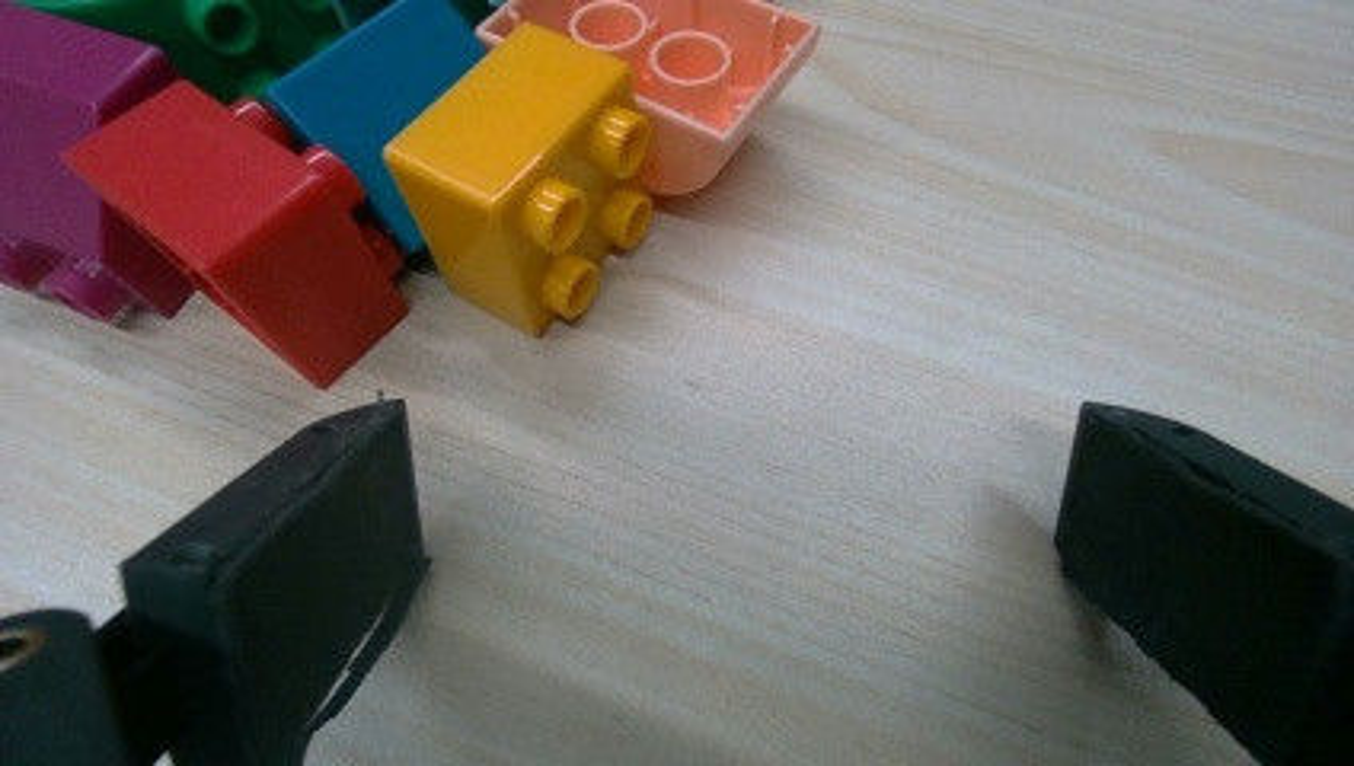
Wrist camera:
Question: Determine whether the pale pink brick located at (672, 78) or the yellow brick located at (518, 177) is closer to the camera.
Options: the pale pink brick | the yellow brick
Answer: the yellow brick

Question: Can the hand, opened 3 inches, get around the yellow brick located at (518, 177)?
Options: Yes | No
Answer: Yes

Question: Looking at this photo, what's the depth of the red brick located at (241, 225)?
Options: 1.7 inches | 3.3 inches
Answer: 3.3 inches

